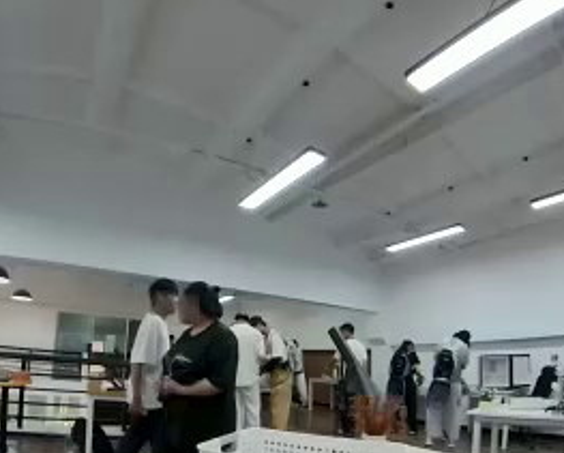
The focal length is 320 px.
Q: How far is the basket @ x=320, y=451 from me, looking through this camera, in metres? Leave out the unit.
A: 0.62
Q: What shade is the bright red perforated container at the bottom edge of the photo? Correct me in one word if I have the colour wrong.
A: White
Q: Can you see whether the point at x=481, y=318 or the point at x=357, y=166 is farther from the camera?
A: point at x=481, y=318
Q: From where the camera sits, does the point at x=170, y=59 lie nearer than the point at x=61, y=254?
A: Yes
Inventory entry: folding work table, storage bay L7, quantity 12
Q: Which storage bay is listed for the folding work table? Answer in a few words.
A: Storage bay L7
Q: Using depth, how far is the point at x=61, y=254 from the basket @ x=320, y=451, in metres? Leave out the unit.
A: 3.88
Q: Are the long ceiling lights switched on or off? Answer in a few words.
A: They are switched on.
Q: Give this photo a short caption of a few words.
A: People standing in a large indoor workspace
